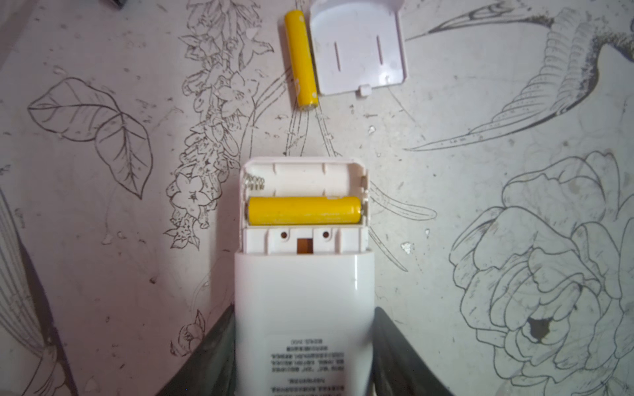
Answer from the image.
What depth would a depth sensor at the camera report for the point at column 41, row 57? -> 0.109 meters
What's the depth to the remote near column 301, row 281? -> 0.080 meters
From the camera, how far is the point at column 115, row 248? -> 0.114 meters
